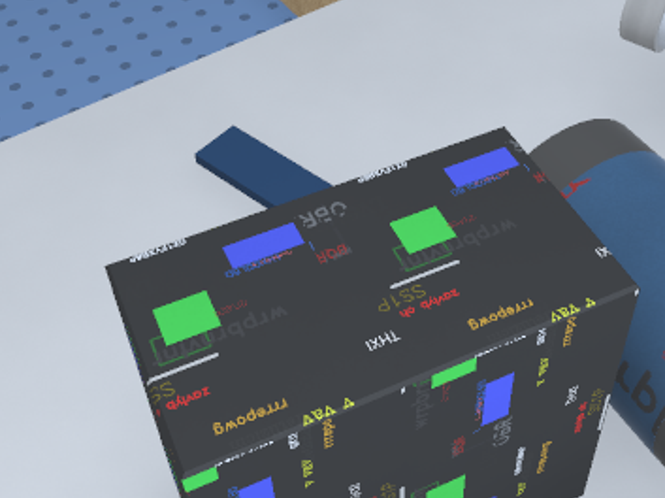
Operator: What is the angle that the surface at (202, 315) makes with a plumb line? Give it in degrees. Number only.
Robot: 90
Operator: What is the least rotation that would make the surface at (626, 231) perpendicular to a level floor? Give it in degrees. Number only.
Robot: 69
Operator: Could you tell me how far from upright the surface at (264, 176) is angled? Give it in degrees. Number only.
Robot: 90
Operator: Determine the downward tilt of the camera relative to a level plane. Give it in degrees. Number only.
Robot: 50
